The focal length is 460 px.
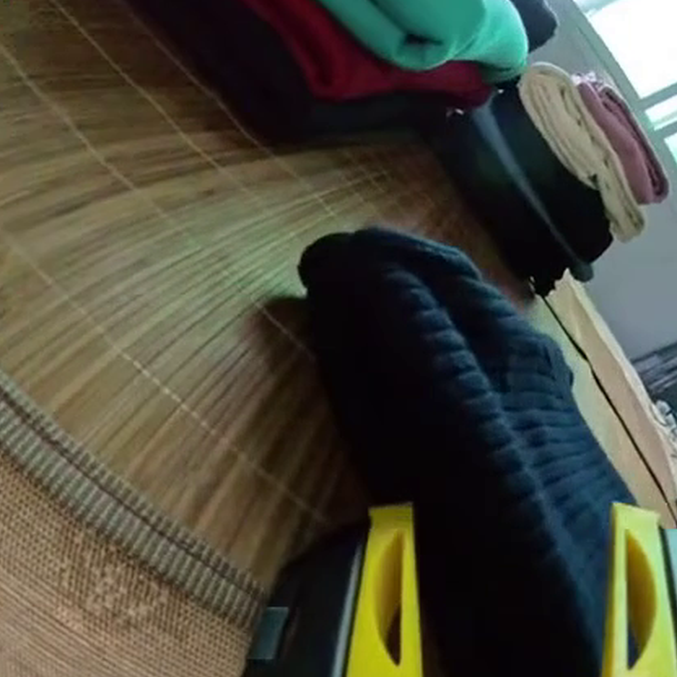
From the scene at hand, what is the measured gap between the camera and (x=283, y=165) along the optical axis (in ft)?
1.276

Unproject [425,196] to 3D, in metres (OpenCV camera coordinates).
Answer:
(0.109, -0.204, 0.658)

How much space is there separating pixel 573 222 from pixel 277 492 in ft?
2.582

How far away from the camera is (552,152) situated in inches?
29.66

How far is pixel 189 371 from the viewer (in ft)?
0.645

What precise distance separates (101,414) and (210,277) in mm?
102

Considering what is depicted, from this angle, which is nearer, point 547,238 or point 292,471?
point 292,471

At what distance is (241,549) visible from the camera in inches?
6.20

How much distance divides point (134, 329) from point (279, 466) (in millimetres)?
83

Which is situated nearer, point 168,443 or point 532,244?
point 168,443

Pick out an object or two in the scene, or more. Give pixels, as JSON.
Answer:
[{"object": "bamboo mat", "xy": [43, 259]}, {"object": "black long-sleeve sweater", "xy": [458, 454]}]

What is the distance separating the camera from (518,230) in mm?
827

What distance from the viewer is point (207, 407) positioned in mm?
191

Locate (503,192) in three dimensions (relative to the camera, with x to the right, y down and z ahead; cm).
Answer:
(27.3, -27.8, 81.5)

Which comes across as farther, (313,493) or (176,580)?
(313,493)

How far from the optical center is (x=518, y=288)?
772mm

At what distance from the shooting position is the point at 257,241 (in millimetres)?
295

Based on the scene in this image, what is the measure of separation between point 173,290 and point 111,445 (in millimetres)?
86
